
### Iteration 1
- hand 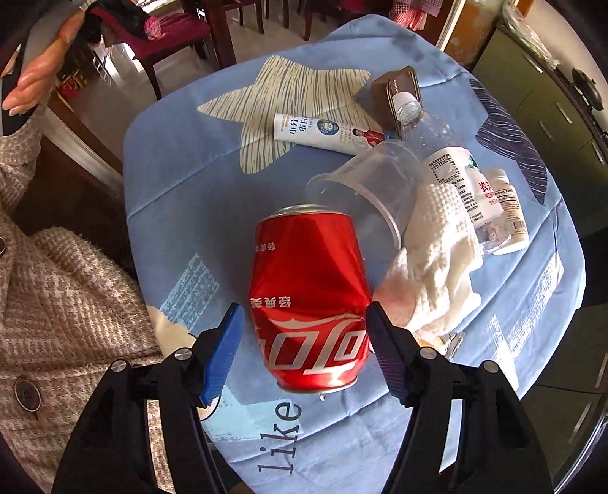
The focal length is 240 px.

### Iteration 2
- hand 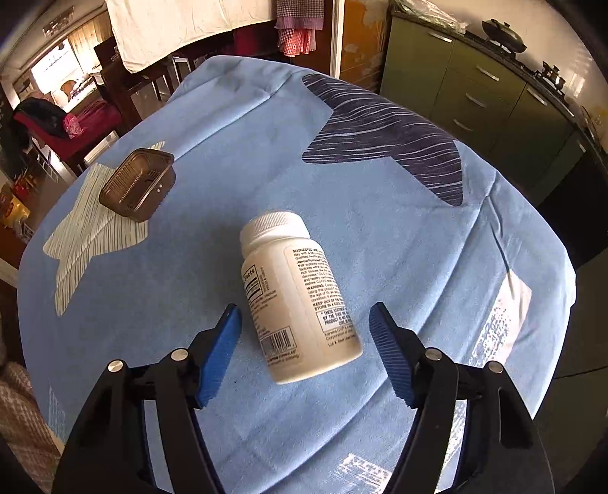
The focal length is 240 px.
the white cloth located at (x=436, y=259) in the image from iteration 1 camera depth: 13 cm
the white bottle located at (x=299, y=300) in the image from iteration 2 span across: 4 cm
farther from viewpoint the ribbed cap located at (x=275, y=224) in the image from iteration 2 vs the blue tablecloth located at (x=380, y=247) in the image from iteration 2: the blue tablecloth
